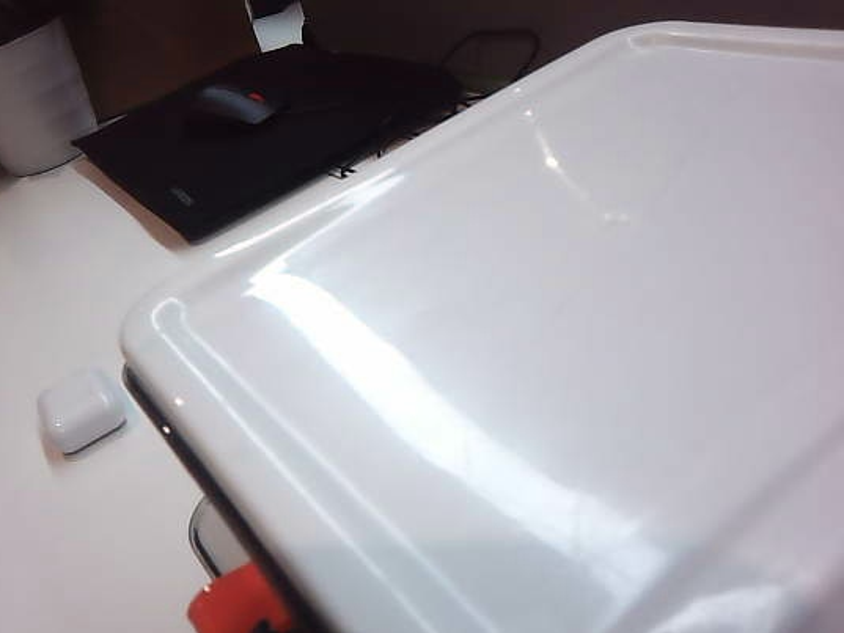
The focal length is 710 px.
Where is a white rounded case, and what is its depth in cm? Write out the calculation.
Location: (82, 412)
Edge pixels: (43, 431), (115, 389)
Size in pixels = sqrt((115 - 43)^2 + (431 - 389)^2) = 83 px
Real size ≈ 4.3 cm
Depth = focal length * real size / size in pixels = 710 * 4.3 / 83 = 36.8 cm
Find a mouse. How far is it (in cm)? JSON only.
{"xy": [231, 104], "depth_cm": 65.7}
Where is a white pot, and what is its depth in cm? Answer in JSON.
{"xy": [13, 96], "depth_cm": 77.3}
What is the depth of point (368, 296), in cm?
14.6
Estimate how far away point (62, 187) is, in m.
0.759
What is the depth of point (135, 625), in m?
0.291
